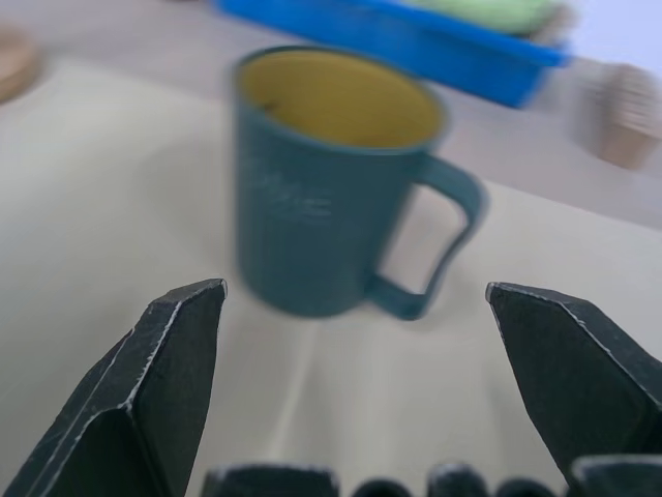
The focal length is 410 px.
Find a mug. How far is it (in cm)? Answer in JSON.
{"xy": [320, 176], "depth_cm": 12.4}
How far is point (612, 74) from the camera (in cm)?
44.7
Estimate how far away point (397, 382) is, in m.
0.170
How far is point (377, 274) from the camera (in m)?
0.178
